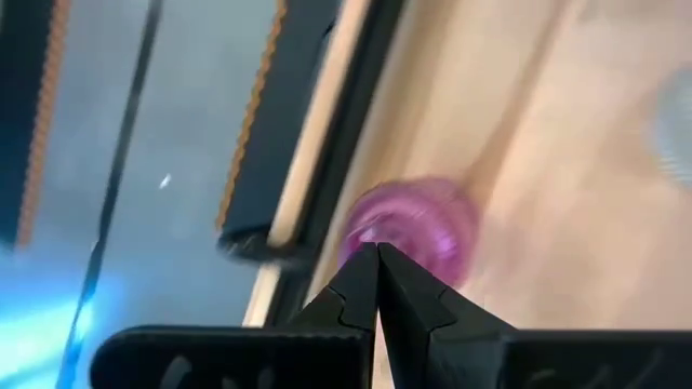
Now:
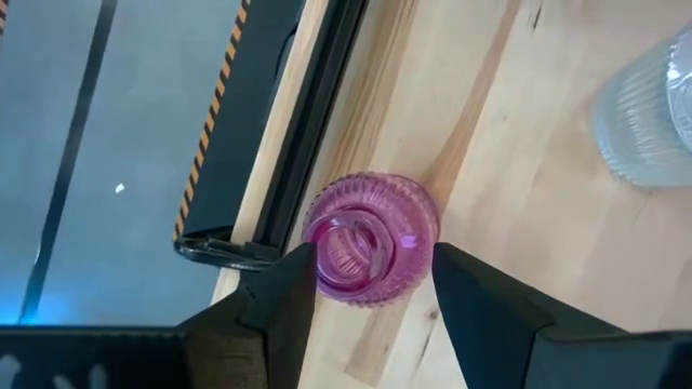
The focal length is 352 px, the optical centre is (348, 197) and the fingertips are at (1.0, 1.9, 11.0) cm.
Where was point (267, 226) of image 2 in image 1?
[304, 227]
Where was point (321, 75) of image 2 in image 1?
[359, 74]
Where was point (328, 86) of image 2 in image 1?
[365, 87]
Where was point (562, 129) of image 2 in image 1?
[614, 131]
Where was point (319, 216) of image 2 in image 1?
[355, 225]
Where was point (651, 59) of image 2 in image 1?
out of view
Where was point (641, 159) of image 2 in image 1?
out of view
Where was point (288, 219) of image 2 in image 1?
[325, 220]
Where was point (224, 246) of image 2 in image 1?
[264, 244]
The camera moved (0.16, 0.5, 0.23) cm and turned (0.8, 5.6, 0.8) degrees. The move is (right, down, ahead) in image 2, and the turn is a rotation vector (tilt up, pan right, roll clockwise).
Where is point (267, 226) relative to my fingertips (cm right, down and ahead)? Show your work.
In image 1: (304, 227)
Lens distortion: small
With the camera's turn undone = (304, 227) rotated by (-0.8, -5.6, -0.8) degrees = (269, 233)
Shift in y = 233 − 226 = 7 px, too small to triangulate
Depth ≈ 24.6 cm
Right of the camera = (x − centre x) × depth ÷ focal length = (267 − 348) × 24.6 ÷ 352 = -5.7 cm
Down from the camera = (y − centre y) × depth ÷ focal length = (226 − 197) × 24.6 ÷ 352 = 2.0 cm
From the fingertips = (right, down, depth) − fingertips = (-5.7, 2.0, 24.6) − (1.0, 1.9, 11.0) = (-6.7, 0.1, 13.6) cm
Between the fingers? no
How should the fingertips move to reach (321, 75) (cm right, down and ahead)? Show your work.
In image 1: (359, 74)
Lens distortion: small
With the camera's turn undone = (359, 74) rotated by (-0.8, -5.6, -0.8) degrees = (323, 79)
Shift in y = 79 − 75 = 4 px, too small to triangulate
Depth ≈ 23.2 cm
Right of the camera = (x − centre x) × depth ÷ focal length = (321 − 348) × 23.2 ÷ 352 = -1.8 cm
Down from the camera = (y − centre y) × depth ÷ focal length = (75 − 197) × 23.2 ÷ 352 = -8.0 cm
From the fingertips = (right, down, depth) − fingertips = (-1.8, -8.0, 23.2) − (1.0, 1.9, 11.0) = (-2.8, -9.9, 12.2) cm
Between the fingers? no
